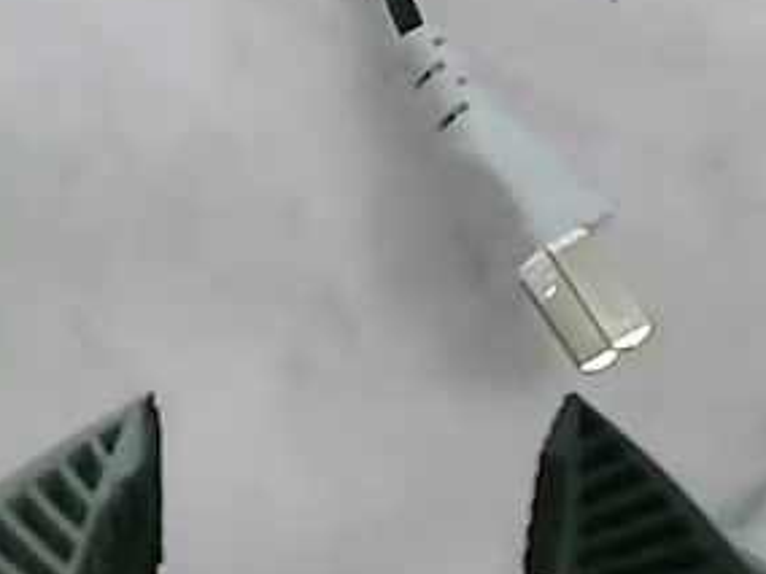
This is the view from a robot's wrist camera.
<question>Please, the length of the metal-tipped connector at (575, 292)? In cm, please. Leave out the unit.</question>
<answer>1.7</answer>
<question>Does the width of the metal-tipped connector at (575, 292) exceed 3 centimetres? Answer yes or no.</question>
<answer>no</answer>
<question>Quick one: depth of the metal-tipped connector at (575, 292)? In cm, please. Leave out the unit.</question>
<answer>16.0</answer>
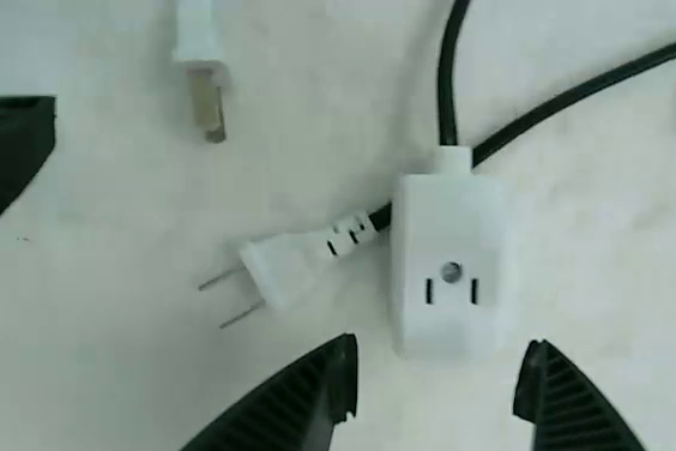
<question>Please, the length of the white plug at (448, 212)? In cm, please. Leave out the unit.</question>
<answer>5.6</answer>
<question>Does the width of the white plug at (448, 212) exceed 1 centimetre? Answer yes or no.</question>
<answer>yes</answer>
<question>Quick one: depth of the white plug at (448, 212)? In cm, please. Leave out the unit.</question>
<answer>14.1</answer>
